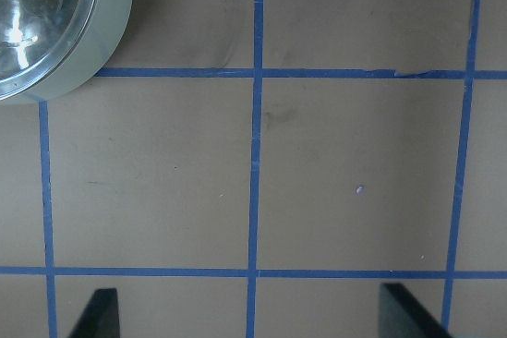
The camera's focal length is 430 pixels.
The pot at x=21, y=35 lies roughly 375 millimeters from the fingertips.
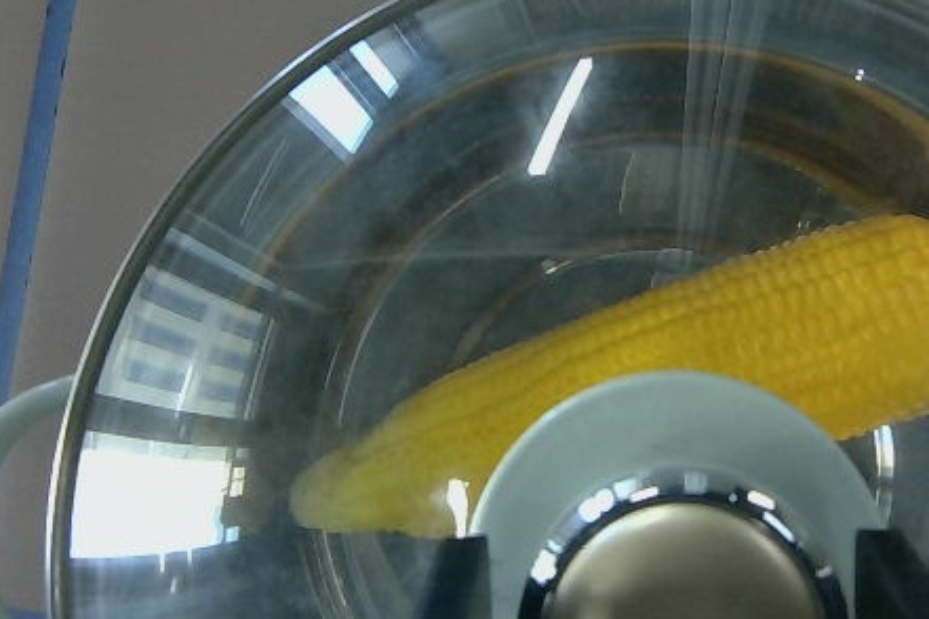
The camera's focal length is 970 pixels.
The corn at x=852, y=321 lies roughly 91 millimeters from the fingertips.
